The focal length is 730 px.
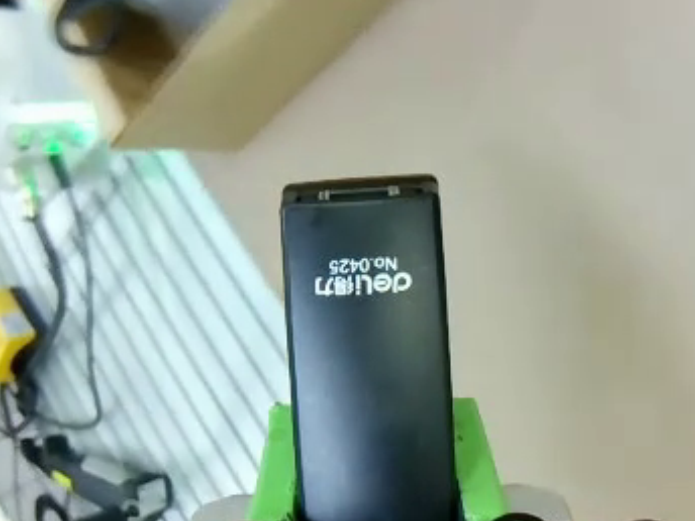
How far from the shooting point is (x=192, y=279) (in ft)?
2.05

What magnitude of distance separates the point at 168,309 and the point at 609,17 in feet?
1.56

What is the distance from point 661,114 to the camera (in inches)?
10.60

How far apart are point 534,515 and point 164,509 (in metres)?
0.63

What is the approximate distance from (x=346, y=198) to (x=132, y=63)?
0.877 ft

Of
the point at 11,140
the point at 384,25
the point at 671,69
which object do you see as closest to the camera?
the point at 671,69

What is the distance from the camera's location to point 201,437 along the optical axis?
0.64m

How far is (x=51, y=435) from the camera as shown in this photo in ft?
2.48

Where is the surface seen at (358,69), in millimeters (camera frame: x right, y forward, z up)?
(5, 344, 91)

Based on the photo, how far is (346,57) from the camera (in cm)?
34.7

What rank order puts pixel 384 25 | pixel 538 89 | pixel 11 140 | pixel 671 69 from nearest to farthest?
1. pixel 671 69
2. pixel 538 89
3. pixel 384 25
4. pixel 11 140

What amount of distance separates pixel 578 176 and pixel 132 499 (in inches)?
20.84

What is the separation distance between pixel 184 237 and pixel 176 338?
0.09m

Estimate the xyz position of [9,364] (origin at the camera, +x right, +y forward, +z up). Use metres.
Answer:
(-0.375, 0.754, -0.115)

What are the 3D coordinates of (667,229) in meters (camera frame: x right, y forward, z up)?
(0.127, 0.273, 0.013)

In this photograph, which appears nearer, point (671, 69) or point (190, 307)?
point (671, 69)

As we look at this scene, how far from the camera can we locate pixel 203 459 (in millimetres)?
642

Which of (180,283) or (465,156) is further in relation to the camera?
(180,283)

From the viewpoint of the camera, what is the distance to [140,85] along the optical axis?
0.35 m

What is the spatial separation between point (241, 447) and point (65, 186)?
0.29m

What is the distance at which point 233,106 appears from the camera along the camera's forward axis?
13.45 inches

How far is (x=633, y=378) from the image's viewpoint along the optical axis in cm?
28.6

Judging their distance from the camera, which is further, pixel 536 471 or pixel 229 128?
pixel 229 128
